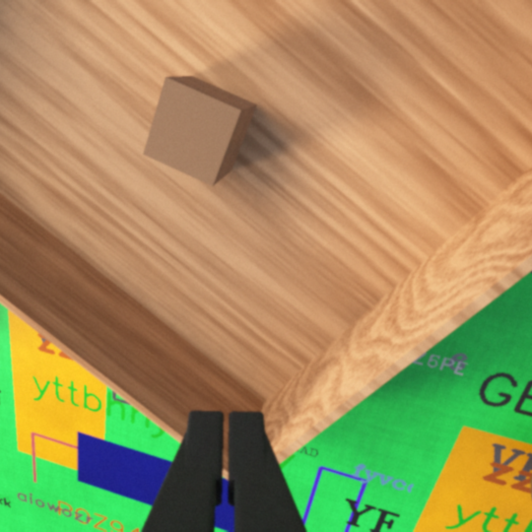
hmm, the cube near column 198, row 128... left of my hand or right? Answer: left
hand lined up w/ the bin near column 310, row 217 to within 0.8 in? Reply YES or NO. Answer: NO
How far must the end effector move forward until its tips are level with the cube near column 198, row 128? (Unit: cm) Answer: 9.1 cm
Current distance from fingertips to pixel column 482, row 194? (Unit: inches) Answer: 5.5 in
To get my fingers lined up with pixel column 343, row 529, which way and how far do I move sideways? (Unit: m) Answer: 0.066 m right
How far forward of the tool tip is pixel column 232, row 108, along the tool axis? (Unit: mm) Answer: 88 mm
